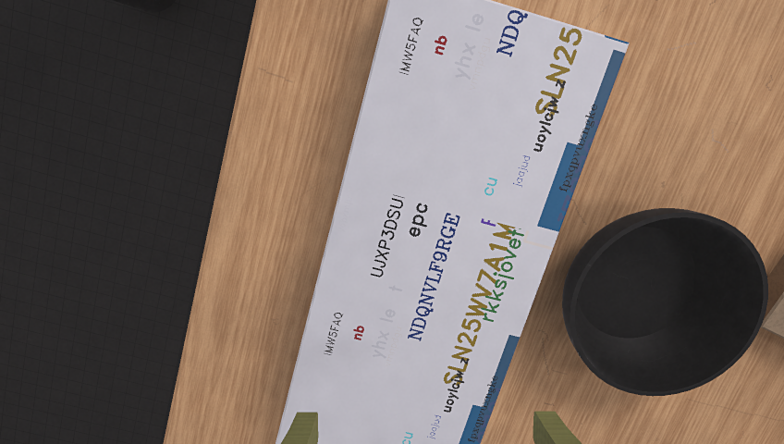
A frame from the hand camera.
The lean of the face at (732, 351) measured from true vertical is 2°.
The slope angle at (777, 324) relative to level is 0°.
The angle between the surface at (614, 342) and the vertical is 45°.
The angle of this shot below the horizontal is 75°.
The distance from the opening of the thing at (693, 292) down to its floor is 0.03 metres.
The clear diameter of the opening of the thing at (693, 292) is 0.08 metres.
